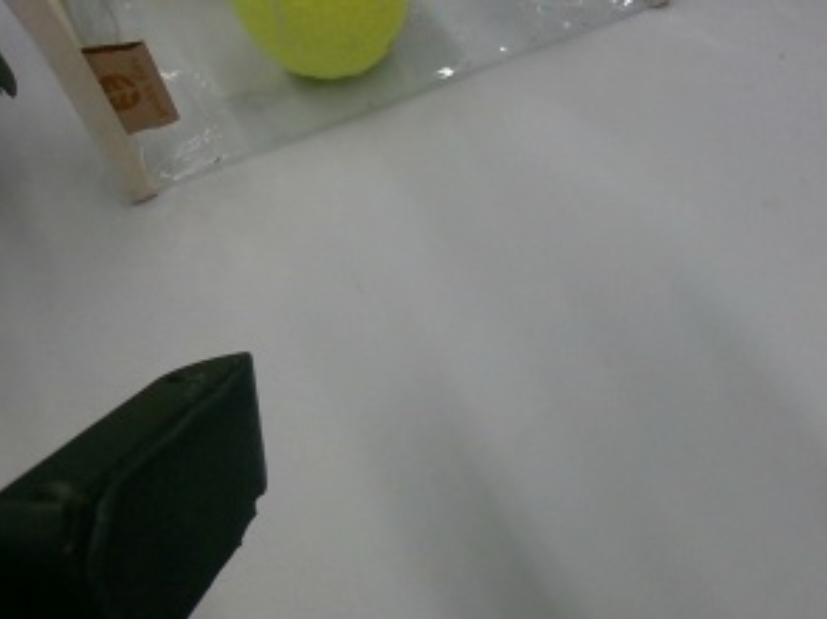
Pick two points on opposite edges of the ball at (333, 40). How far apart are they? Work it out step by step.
True span ≈ 5.3 cm
Edges: (254, 40), (395, 40)
Apparent span = 395 - 254 = 141 px
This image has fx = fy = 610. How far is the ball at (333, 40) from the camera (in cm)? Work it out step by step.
Distance from the camera = focal length * true span / apparent span = 610 * 5.3 / 141 = 22.9 cm
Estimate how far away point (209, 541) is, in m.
0.07
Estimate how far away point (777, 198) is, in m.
0.24
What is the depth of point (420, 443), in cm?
19.4
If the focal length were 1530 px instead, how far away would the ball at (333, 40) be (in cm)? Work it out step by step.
Distance from the camera = focal length * true span / apparent span = 1530 * 5.3 / 141 = 57.5 cm
